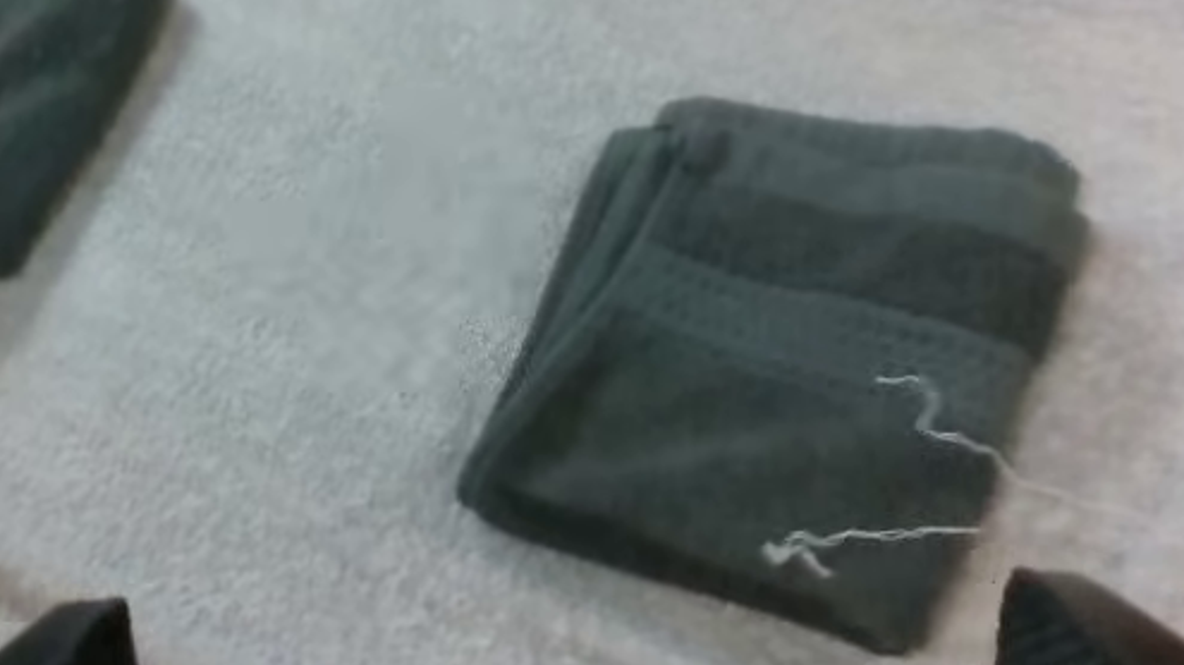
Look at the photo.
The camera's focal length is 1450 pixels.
Query: How much is the width of the towel near 771,269?
Result: Close to 15.3 cm.
Query: depth from camera for the towel near 771,269
Result: Roughly 45.1 cm from the viewpoint.
